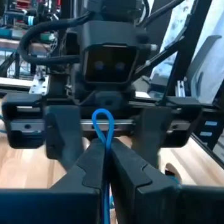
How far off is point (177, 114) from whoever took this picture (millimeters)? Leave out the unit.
203
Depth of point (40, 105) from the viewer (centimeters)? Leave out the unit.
16.9
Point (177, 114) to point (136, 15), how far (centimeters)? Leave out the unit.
11.1
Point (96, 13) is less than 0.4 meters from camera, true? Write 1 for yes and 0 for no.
1
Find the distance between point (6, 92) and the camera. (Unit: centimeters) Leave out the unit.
55.0
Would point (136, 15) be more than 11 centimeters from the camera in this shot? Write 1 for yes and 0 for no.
1
